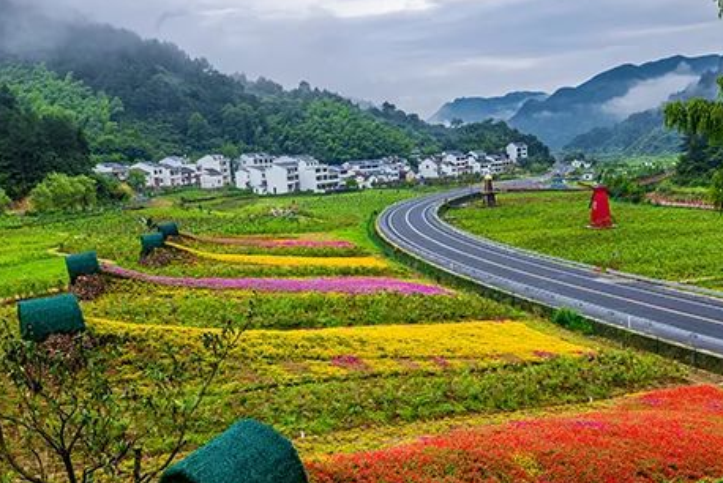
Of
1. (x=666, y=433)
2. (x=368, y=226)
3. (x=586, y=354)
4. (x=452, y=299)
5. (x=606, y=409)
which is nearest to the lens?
(x=666, y=433)

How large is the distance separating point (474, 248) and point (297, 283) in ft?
79.7

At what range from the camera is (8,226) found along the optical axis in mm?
80054

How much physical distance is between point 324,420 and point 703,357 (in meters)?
14.8

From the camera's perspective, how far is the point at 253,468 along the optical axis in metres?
13.1

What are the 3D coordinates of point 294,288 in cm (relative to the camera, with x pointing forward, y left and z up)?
(3967, 357, -250)

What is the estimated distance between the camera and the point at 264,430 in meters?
13.9

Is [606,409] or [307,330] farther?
[307,330]

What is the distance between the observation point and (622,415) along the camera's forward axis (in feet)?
67.9

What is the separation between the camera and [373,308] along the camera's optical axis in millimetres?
35343

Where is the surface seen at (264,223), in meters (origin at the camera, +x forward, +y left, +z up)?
(77.70, 10.08, 1.87)

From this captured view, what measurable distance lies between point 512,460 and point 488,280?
29358mm

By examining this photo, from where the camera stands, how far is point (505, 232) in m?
72.0

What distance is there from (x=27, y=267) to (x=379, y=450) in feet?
121

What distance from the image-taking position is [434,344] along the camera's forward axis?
96.5 feet

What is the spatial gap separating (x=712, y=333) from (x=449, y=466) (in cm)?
1957

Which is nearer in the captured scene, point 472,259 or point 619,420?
point 619,420

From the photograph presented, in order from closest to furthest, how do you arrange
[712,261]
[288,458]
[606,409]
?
[288,458] → [606,409] → [712,261]

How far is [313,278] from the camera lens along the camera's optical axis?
1710 inches

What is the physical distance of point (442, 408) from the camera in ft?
73.5

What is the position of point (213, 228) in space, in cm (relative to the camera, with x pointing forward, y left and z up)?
(7545, 1486, 133)

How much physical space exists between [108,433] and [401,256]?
45.2 meters

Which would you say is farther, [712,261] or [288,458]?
[712,261]
